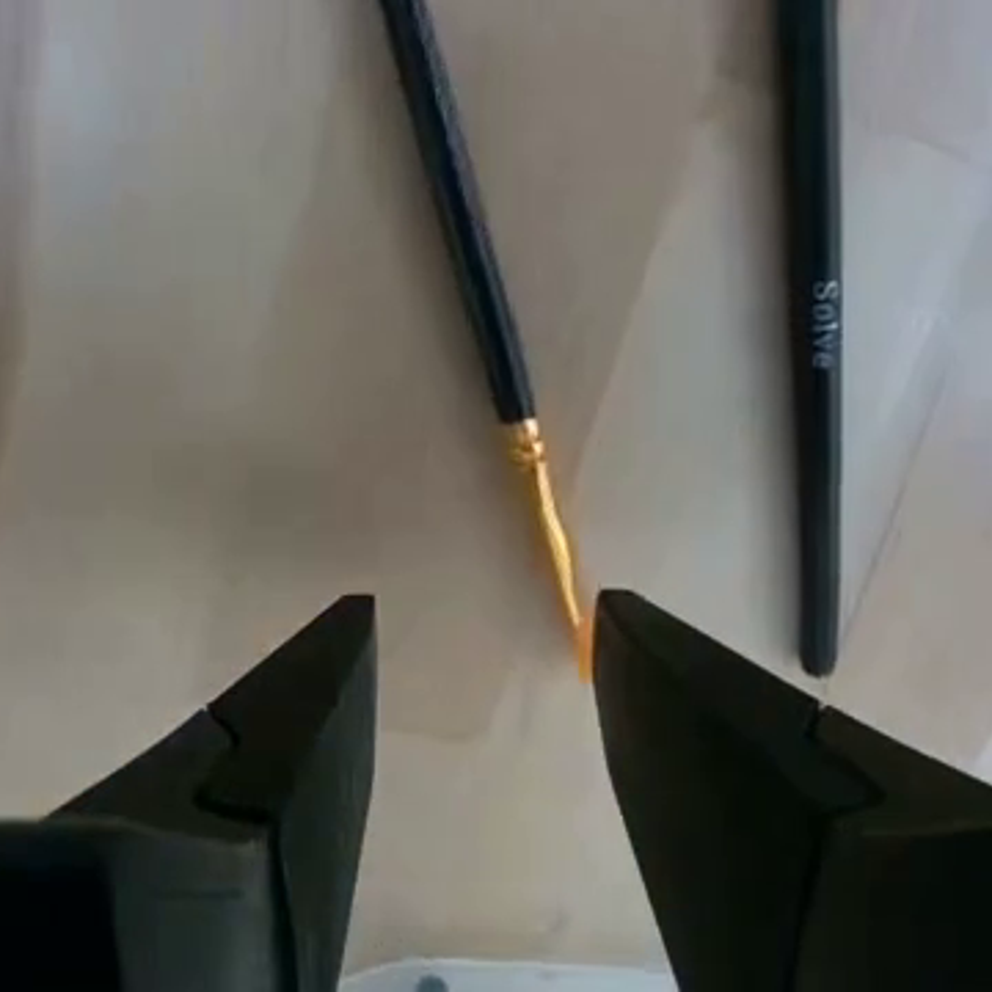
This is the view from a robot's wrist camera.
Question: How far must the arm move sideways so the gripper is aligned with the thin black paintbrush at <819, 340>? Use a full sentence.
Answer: The left-right offset of the thin black paintbrush at <819, 340> with respect to the end effector is 44mm right.

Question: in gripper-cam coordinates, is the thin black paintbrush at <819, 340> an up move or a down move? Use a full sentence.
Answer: For pointing at the thin black paintbrush at <819, 340>, the required shift in the wrist image is up.

